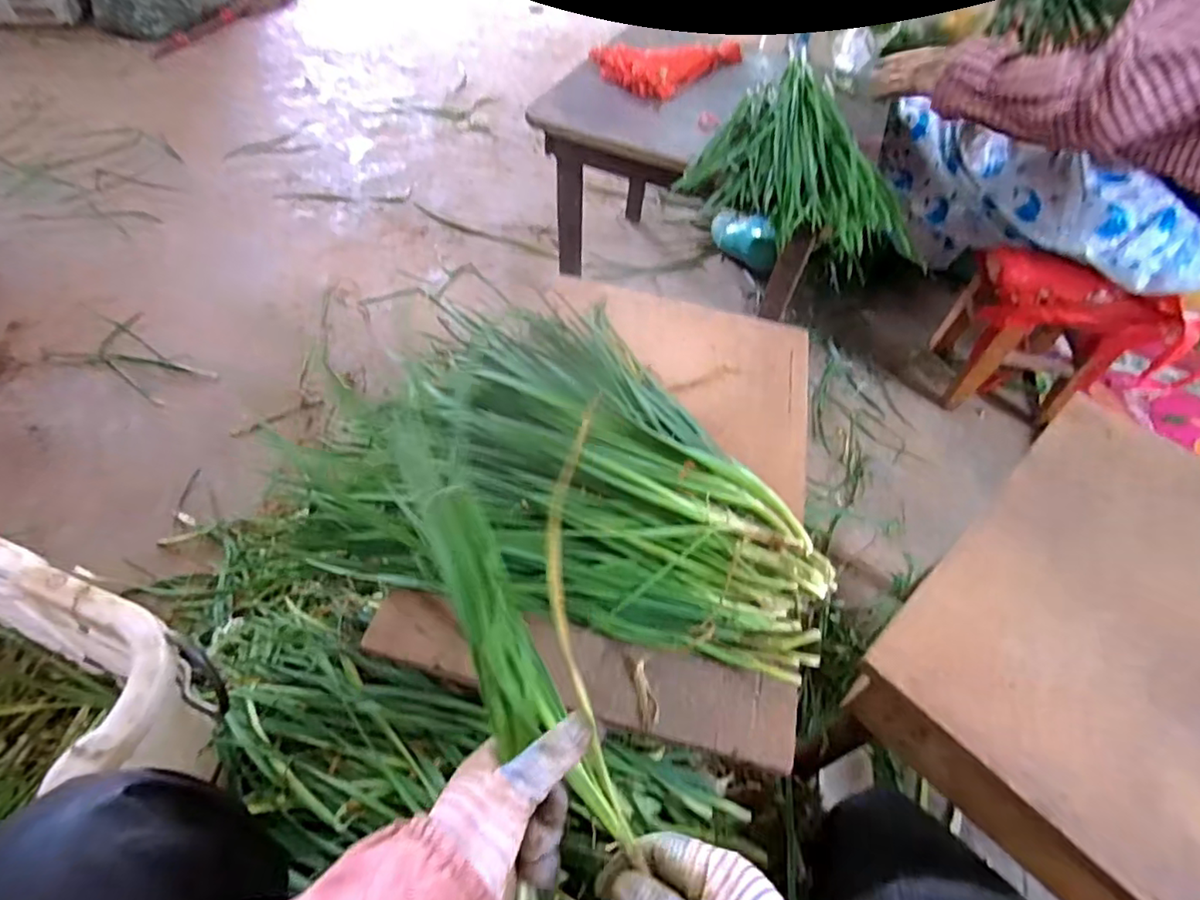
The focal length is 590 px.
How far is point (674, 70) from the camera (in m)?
1.148
